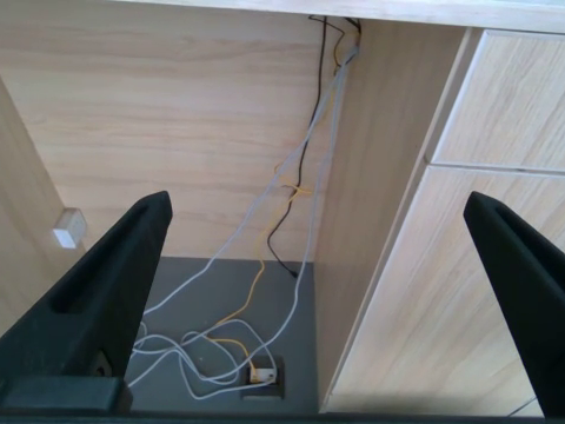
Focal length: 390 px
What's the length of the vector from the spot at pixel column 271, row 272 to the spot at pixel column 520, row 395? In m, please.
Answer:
Looks like 0.736 m.
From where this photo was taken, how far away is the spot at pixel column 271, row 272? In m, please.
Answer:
1.268 m.
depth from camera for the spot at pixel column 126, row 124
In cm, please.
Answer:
96.8 cm from the camera.
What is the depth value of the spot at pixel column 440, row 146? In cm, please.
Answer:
About 33.7 cm.
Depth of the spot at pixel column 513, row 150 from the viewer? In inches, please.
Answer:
That's 12.8 in.
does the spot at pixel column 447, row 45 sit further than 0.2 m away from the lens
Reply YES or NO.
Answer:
YES.
